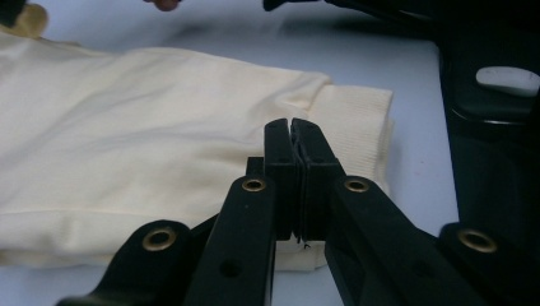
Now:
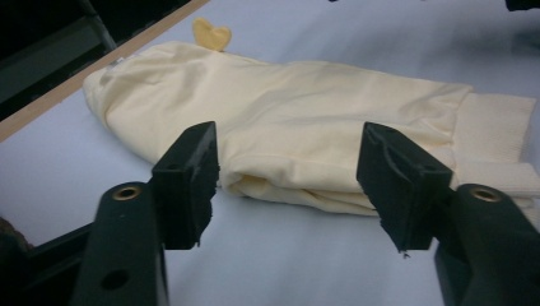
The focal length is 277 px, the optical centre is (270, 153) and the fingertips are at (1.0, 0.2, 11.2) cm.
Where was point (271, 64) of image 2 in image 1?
[105, 54]
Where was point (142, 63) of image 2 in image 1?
out of view
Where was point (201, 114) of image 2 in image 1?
out of view
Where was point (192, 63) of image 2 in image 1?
out of view
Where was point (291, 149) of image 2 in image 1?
[69, 196]
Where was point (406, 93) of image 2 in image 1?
[260, 88]
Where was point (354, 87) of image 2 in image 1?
[199, 82]
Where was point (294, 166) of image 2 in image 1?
[71, 223]
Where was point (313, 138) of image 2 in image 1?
[107, 173]
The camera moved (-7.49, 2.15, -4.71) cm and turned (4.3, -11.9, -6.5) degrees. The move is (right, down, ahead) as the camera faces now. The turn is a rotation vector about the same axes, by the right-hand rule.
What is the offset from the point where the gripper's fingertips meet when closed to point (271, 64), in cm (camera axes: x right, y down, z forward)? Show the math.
In image 1: (105, 54)
Lens distortion: small
Without the rotation = (105, 54) rotated by (-4.3, 11.9, 6.5) degrees = (187, 72)
Parallax in x = 187 - 271 = -84 px
Pixels from centre = 187 - 270 = -83 px
Depth = (focal length * move right - pixels from centre * move ahead) / parallax = (277 * (-7.49) - (-83) * (-4.71)) / (-84) = (-2074.73 - 390.93) / (-84) = -2465.66 / (-84) = 29.4 cm
Right of the camera = (x - centre x) * depth / focal length = (271 - 270) * 29.4 / 277 = 0.1 cm
Down from the camera = (y - centre y) * depth / focal length = (64 - 153) * 29.4 / 277 = -9.4 cm
Offset = (right, down, depth) - fingertips = (0.1, -9.4, 29.4) - (1.0, 0.2, 11.2) = (-0.9, -9.6, 18.2) cm
Between the fingers? no
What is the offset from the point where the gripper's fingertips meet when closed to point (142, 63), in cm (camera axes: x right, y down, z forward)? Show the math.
In image 1: out of view, so can't triangulate
Depth ~ 27.5 cm
Right of the camera = (x - centre x) * depth / focal length = (142 - 270) * 27.5 / 277 = -12.7 cm
Down from the camera = (y - centre y) * depth / focal length = (63 - 153) * 27.5 / 277 = -8.9 cm
Offset = (right, down, depth) - fingertips = (-12.7, -8.9, 27.5) - (1.0, 0.2, 11.2) = (-13.7, -9.1, 16.3) cm
Between the fingers? no
